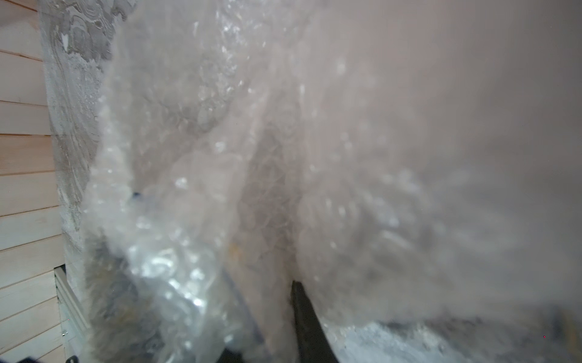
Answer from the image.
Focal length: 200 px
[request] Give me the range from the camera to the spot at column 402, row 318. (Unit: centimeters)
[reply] 8.4 cm
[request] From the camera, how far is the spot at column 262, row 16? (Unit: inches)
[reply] 3.6 in
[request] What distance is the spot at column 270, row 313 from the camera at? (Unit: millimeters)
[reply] 75 mm
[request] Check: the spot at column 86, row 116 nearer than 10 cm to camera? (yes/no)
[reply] no
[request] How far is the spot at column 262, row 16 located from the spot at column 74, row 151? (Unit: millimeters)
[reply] 331 mm
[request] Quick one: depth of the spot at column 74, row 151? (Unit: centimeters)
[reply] 27.6 cm
